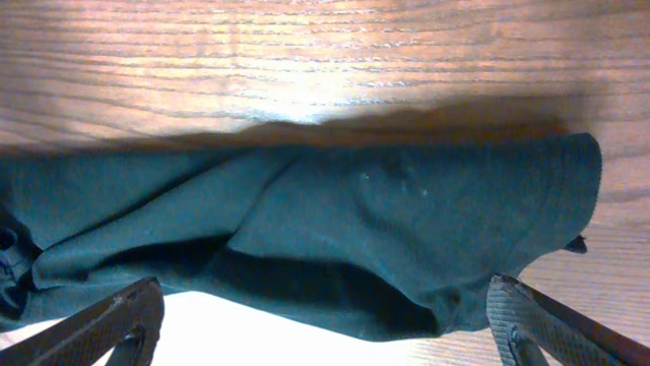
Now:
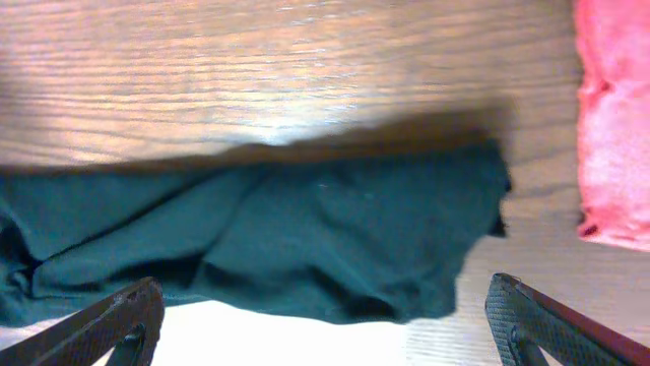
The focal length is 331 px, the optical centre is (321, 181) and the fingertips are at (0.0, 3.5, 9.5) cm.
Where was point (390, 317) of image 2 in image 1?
[427, 329]
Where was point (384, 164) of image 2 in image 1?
[445, 156]
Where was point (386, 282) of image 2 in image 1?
[427, 290]
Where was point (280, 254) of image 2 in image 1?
[308, 254]
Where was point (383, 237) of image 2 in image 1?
[433, 242]
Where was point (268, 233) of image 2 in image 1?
[296, 229]
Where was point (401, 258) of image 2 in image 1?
[449, 266]
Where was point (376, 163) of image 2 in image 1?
[435, 153]
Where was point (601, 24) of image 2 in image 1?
out of view
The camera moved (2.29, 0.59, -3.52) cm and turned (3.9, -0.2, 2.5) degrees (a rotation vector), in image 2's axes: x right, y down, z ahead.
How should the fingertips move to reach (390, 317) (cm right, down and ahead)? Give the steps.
Same point in image 1: (427, 329)
Lens distortion: small
Corrected for the turn = (427, 329) rotated by (-3.9, 0.2, -2.5) degrees = (439, 352)
Shift in x = 439 - 390 = 49 px
Pixels from centre = 439 - 321 = 118 px
Depth = (focal length * move right - pixels from centre * move ahead) / shift = (331 * 2.29 - 118 * (-3.52)) / 49 = (757.99 - (-415.36)) / 49 = 1173.35 / 49 = 23.9 cm
Right of the camera = (x - centre x) * depth / focal length = (390 - 321) * 23.9 / 331 = 5.0 cm
Down from the camera = (y - centre y) * depth / focal length = (317 - 181) * 23.9 / 331 = 9.8 cm
From the fingertips = (right, down, depth) - fingertips = (5.0, 9.8, 23.9) - (0.0, 3.5, 9.5) = (5.0, 6.3, 14.4) cm
Would the fingertips close on that exact spot? no
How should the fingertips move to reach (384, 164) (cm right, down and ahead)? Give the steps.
Same point in image 1: (445, 156)
Lens distortion: small
Corrected for the turn = (445, 156) rotated by (-3.9, 0.2, -2.5) degrees = (445, 173)
Shift in x = 445 - 384 = 61 px
Pixels from centre = 445 - 321 = 124 px
Depth = (focal length * move right - pixels from centre * move ahead) / shift = (331 * 2.29 - 124 * (-3.52)) / 61 = (757.99 - (-436.48)) / 61 = 1194.47 / 61 = 19.6 cm
Right of the camera = (x - centre x) * depth / focal length = (384 - 321) * 19.6 / 331 = 3.7 cm
Down from the camera = (y - centre y) * depth / focal length = (164 - 181) * 19.6 / 331 = -1.0 cm
From the fingertips = (right, down, depth) - fingertips = (3.7, -1.0, 19.6) - (0.0, 3.5, 9.5) = (3.7, -4.5, 10.1) cm
Would the fingertips close on that exact spot? no
